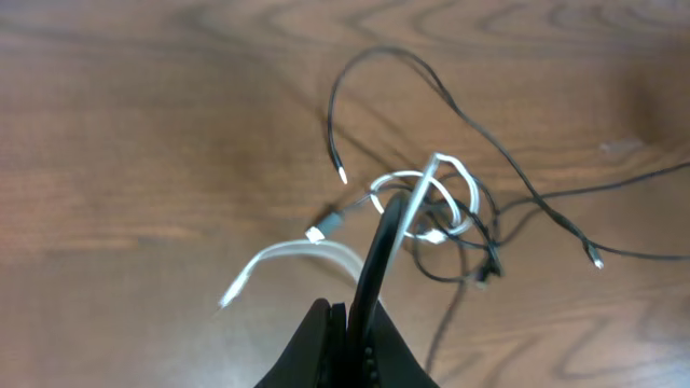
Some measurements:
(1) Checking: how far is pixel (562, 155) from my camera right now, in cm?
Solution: Approx. 48.9 centimetres.
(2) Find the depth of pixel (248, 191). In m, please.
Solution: Approx. 0.377 metres.
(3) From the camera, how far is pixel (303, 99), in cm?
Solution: Approx. 41.5 centimetres.
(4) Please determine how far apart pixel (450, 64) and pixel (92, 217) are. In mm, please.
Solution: Approx. 459 millimetres.
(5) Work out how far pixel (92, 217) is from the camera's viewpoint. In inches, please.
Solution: Approx. 13.2 inches.
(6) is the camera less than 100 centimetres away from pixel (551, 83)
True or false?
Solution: True.
